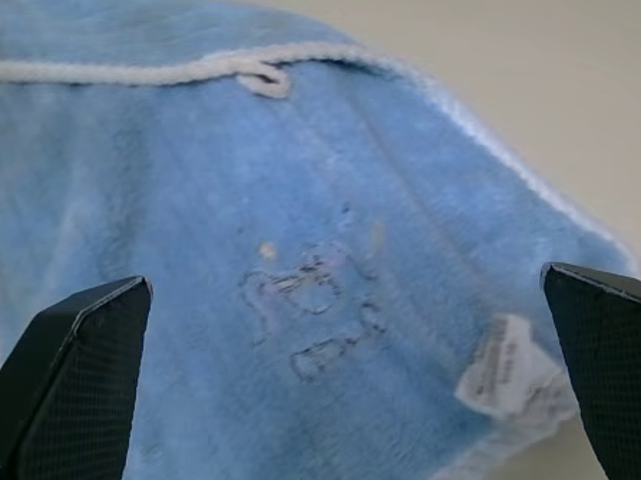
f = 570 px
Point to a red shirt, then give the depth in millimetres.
I can't spot any red shirt.

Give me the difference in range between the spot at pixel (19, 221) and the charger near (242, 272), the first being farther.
I don't see any charger in this image.

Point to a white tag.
(504, 367)

